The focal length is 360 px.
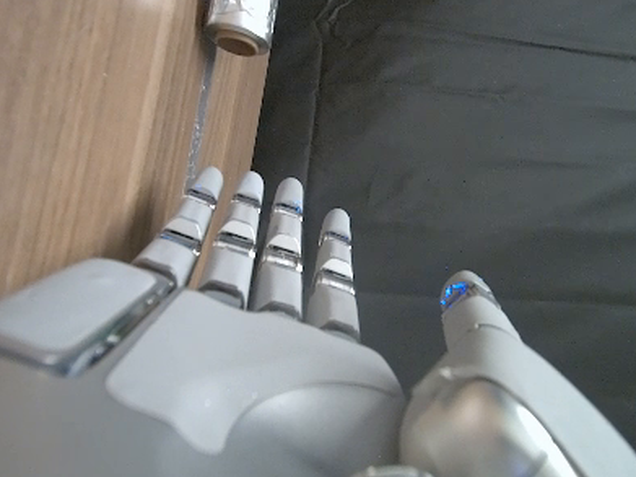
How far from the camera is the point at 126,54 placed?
150 mm

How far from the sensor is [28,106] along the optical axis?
4.08 inches

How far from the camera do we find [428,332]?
52.5 centimetres

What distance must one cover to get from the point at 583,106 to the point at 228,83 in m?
0.552

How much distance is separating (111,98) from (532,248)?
57.5cm

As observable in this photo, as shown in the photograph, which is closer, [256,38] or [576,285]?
[256,38]

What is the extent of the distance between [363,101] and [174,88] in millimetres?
389

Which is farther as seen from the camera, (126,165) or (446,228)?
(446,228)

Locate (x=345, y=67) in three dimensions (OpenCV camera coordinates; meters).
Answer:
(0.042, -0.243, 0.552)

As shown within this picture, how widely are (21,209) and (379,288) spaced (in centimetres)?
45.7

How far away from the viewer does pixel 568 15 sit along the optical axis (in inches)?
22.44

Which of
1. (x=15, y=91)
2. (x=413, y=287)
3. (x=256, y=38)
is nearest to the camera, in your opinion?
(x=15, y=91)

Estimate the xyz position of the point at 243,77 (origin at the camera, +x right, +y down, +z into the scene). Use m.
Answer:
(-0.078, -0.154, 0.372)

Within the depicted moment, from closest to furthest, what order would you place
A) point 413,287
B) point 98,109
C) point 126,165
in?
point 98,109, point 126,165, point 413,287

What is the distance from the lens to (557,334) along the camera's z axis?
54.8 centimetres

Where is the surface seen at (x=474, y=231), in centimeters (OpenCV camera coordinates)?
(23.2, -0.9, 53.8)

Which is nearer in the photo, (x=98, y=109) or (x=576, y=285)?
(x=98, y=109)

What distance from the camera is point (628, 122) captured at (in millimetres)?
568

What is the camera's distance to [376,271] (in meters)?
0.523

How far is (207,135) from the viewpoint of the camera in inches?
11.01

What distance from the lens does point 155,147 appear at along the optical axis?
19.1 centimetres

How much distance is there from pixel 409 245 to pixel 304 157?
0.638 feet

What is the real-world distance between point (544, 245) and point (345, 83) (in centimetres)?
37.6
